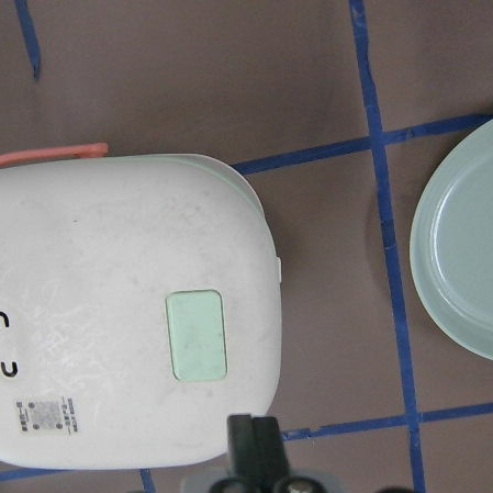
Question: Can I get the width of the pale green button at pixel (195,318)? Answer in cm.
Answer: 2.5 centimetres

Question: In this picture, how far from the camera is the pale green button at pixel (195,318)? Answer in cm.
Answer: 23.5 centimetres

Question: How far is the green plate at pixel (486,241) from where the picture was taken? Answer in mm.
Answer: 388 millimetres

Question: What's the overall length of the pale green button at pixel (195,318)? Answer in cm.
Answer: 4.4 centimetres

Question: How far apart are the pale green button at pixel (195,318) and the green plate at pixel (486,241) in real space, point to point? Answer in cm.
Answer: 26.8 centimetres

